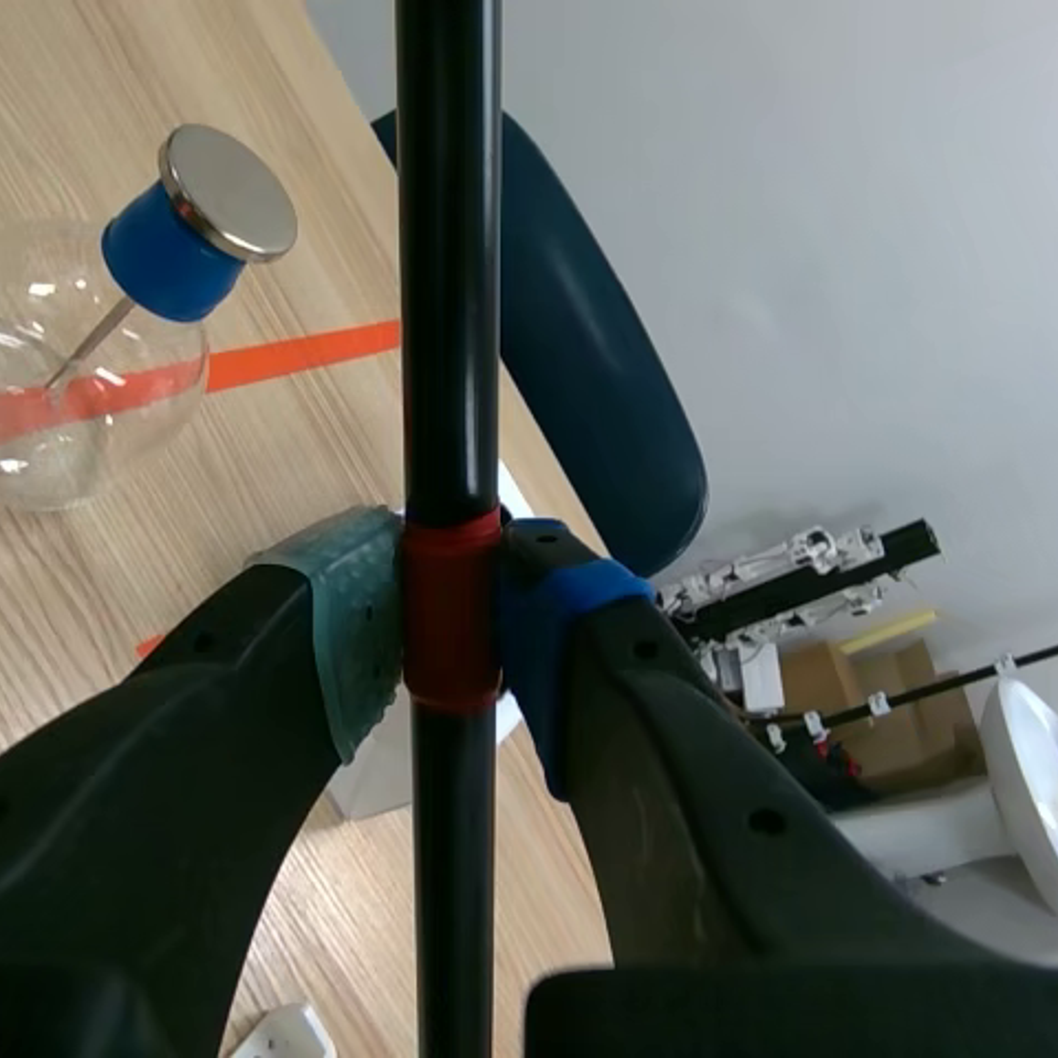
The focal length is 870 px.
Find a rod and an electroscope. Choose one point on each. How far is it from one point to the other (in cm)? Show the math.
Rod: at (448, 265), depth ≈ 10.6 cm
Electroscope: at (80, 331), depth ≈ 27.6 cm
Offset across the image ≈ 13.9 cm
Depth offset = 27.6 − 10.6 = 17.0 cm
Total distance = √(offset across the image² + depth offset²) = √(13.9² + 17.0²) = 22.0 cm
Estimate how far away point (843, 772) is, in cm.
227.2
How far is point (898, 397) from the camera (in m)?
1.64
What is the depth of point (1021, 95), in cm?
117.8
